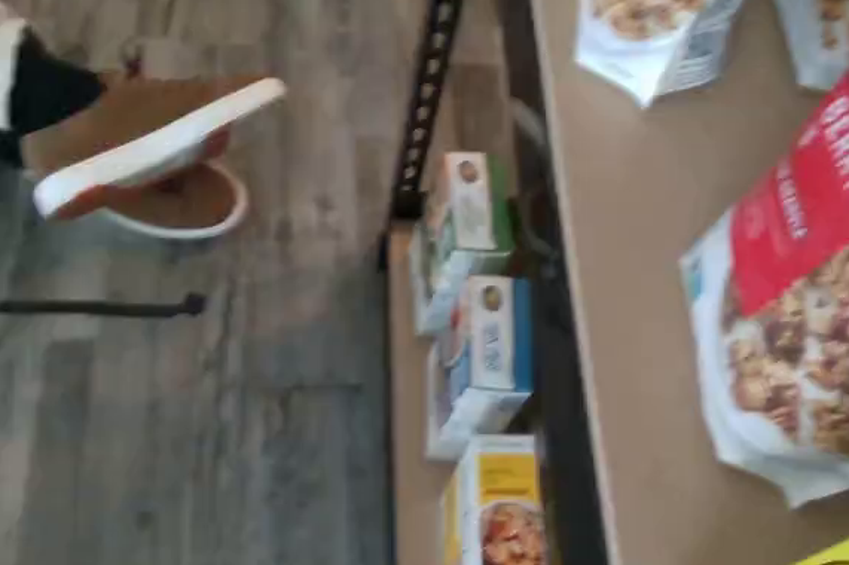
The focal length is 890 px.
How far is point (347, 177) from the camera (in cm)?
130.5
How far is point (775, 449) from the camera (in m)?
0.33
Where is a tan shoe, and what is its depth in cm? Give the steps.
Location: (149, 130)
Opposite edges: (38, 178), (255, 77)
Apparent size = √((255 − 38)² + (178 − 77)²) = 239 px
True size ≈ 27.6 cm
Depth = focal length × true size / apparent size = 890 × 27.6 / 239 = 102.8 cm
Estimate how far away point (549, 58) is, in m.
0.45
